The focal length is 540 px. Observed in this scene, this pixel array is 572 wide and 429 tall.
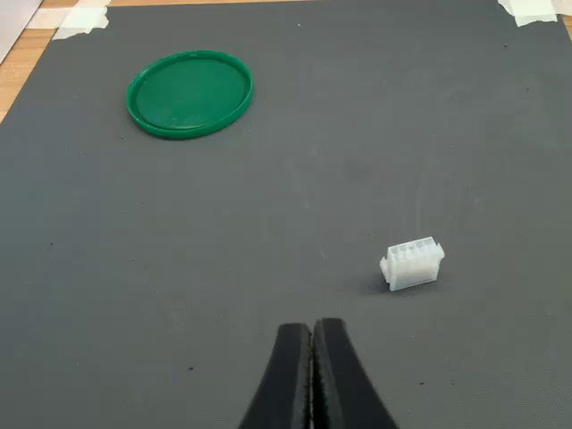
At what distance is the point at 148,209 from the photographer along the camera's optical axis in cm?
32.4

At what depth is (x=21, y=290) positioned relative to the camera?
0.30 metres

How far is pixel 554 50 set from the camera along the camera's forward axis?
38.0cm

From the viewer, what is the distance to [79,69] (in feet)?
1.36

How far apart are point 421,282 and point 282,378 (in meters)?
0.15

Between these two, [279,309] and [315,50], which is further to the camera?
[315,50]

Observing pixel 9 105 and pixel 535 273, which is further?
pixel 9 105

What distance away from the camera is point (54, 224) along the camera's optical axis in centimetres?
32.3

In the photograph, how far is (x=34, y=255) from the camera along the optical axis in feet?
1.02

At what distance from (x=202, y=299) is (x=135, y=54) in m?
0.23

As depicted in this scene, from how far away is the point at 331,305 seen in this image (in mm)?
274

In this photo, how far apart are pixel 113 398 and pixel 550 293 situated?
0.21 meters

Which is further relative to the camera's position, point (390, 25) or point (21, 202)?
point (390, 25)

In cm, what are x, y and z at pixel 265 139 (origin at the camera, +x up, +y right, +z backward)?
(4.8, -1.3, -35.1)

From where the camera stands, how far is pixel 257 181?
1.082 ft

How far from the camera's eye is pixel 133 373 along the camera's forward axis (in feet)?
0.86

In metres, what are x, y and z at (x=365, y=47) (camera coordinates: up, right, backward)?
(0.122, 0.058, -0.401)

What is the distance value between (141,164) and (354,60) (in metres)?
0.17

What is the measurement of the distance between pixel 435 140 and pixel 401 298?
11.4 cm

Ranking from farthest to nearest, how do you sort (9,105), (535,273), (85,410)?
1. (9,105)
2. (535,273)
3. (85,410)

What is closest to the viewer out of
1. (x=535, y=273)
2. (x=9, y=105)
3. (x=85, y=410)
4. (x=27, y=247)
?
(x=85, y=410)

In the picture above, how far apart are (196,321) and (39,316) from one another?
83 millimetres

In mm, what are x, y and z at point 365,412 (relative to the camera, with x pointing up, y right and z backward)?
(-47, 19, -130)
